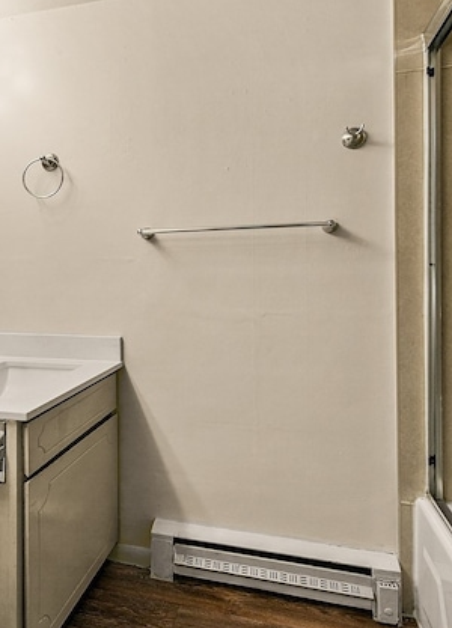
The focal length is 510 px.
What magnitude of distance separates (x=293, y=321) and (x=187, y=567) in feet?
3.03

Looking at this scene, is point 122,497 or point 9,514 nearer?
point 9,514

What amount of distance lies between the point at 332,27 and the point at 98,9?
33.9 inches

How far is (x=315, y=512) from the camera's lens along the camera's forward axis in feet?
6.00

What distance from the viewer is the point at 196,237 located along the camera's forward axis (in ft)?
5.95

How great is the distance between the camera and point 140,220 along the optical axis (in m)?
1.84

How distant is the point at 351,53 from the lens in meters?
1.70

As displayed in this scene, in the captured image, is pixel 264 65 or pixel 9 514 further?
pixel 264 65

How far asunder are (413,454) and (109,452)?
3.31 feet

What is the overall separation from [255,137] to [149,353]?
2.80ft

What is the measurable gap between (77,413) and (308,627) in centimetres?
96

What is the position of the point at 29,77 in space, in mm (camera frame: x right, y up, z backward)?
(-785, 942, -1864)

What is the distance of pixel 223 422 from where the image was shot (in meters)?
1.85

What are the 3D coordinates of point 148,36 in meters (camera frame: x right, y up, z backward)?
(-0.30, 1.03, -1.79)

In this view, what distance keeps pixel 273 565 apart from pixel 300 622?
17 cm

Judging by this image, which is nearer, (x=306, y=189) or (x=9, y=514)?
(x=9, y=514)

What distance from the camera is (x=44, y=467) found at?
52.4 inches

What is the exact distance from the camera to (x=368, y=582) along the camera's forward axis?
174 cm

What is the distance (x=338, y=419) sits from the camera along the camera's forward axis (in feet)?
5.90

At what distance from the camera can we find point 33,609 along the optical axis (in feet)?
4.27

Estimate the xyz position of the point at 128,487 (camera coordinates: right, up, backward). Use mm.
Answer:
(-380, -638, -1912)
